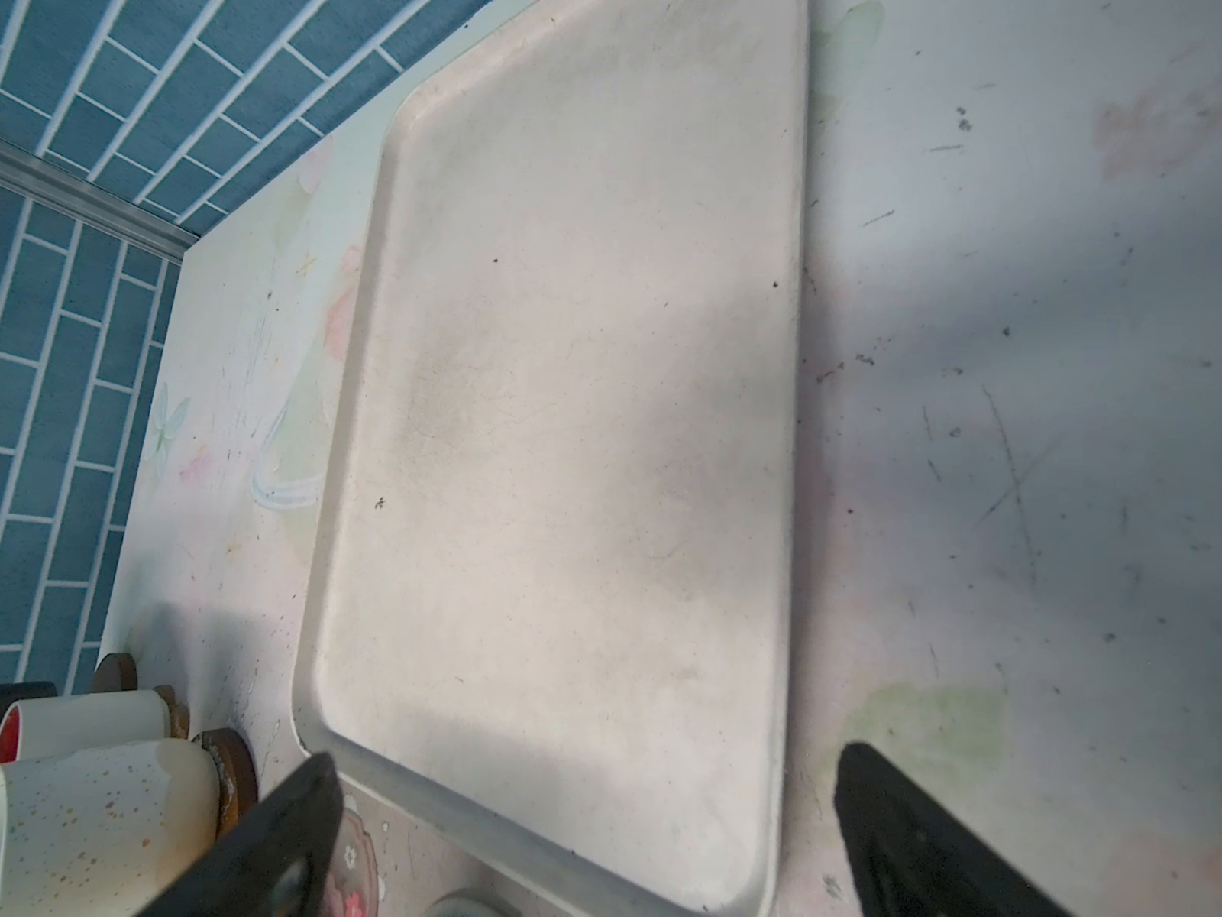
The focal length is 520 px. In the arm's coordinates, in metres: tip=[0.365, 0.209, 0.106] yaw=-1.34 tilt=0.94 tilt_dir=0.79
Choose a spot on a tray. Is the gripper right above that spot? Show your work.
Tray: at (541, 670)
Going straight down, the gripper lands at: (742, 719)
Gap right in the picture ≈ -0.080 m
Gap up in the picture ≈ 0.012 m
Picture right, in the arm's axes = (cos(yaw), sin(yaw)) = (cos(-1.34), sin(-1.34)) = (0.229, -0.973)
Picture up, in the arm's axes = (-sin(yaw), cos(yaw)) = (0.973, 0.229)
Move = gap right × picture right + gap up × picture up = -0.080 × (0.229, -0.973) + 0.012 × (0.973, 0.229) = (-0.007, 0.081) m
Goal = tip + move = (0.365, 0.209) + (-0.007, 0.081) = (0.358, 0.290) m
Length of the move = √((-0.007)² + 0.081²) = 0.081 m
Lined up (within 0.02 m)? 0.081 ≥ 0.02, so no
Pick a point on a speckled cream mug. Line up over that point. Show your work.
Speckled cream mug: at (93, 823)
Going straight down, the gripper lands at: (742, 719)
Gap right in the picture ≈ -0.324 m
Gap up in the picture ≈ -0.062 m
Picture right, in the arm's axes = (cos(yaw), sin(yaw)) = (cos(-1.34), sin(-1.34)) = (0.229, -0.973)
Picture up, in the arm's axes = (-sin(yaw), cos(yaw)) = (0.973, 0.229)
Move = gap right × picture right + gap up × picture up = -0.324 × (0.229, -0.973) + (-0.062) × (0.973, 0.229) = (-0.135, 0.301) m
Goal = tip + move = (0.365, 0.209) + (-0.135, 0.301) = (0.230, 0.510) m
Length of the move = √((-0.135)² + 0.301²) = 0.330 m
Already lined up (within 0.02 m)? 0.330 ≥ 0.02, so no
